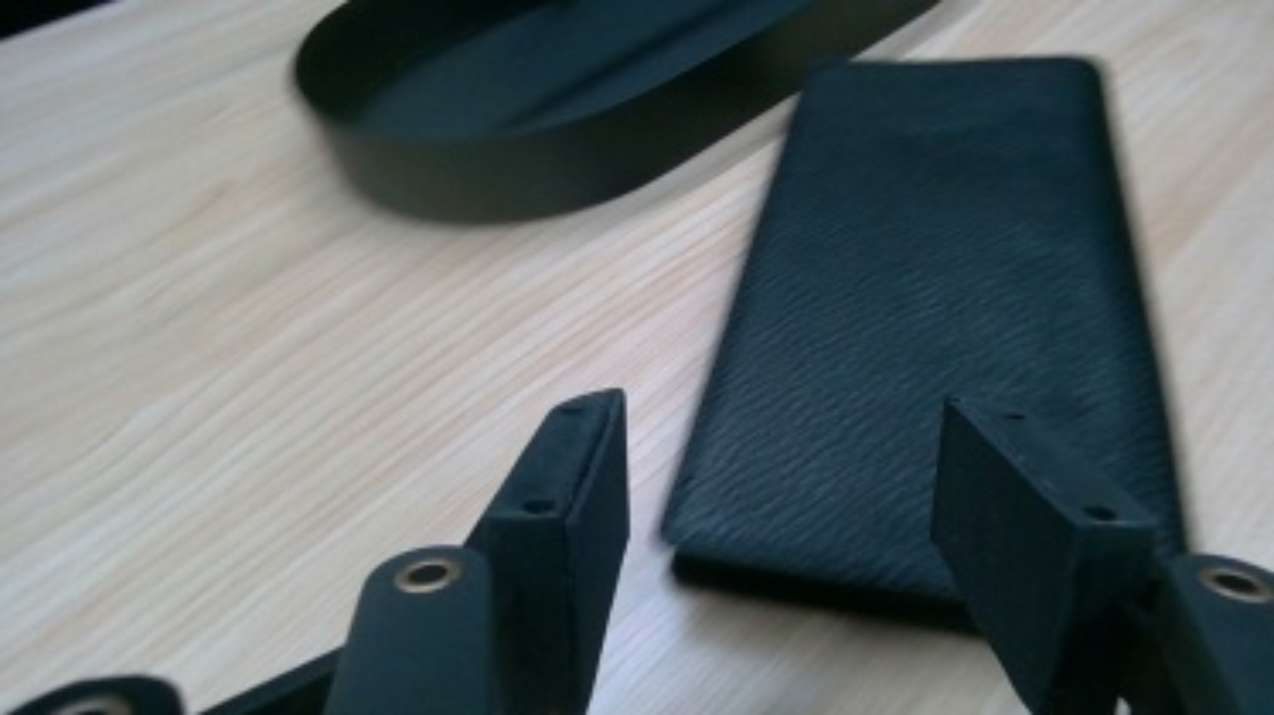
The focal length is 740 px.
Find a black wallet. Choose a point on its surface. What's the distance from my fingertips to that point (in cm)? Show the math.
Where the fingertips would meet: pixel (775, 458), depth ≈ 11.4 cm
Black wallet: pixel (938, 284), depth ≈ 17.9 cm
Ahead = object depth − fingertip depth = 17.9 − 11.4 = 6.5 cm
Right of the fingertips ≈ 4.5 cm
Down from the fingertips ≈ -3.8 cm
Distance = √(ahead² + right² + down²) = √(6.5² + 4.5² + (-3.8)²) = 8.8 cm
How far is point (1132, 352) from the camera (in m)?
0.162
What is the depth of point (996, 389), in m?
0.158
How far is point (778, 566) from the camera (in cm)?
13.8
